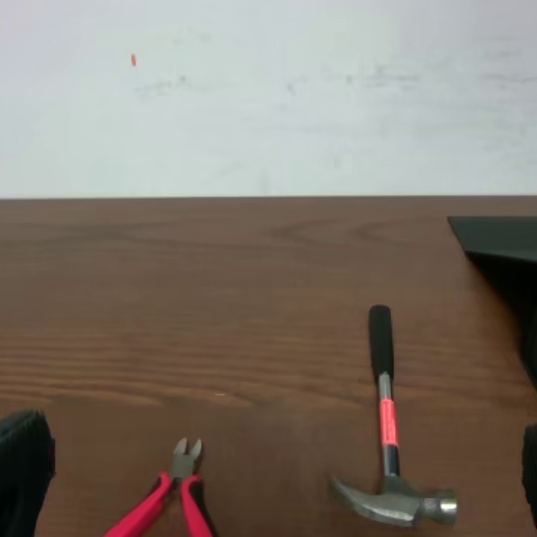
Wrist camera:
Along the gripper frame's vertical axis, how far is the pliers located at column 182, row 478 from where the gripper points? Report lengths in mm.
down 148 mm
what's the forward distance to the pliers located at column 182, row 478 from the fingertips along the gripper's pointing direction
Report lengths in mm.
117 mm
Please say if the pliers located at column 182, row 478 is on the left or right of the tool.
left
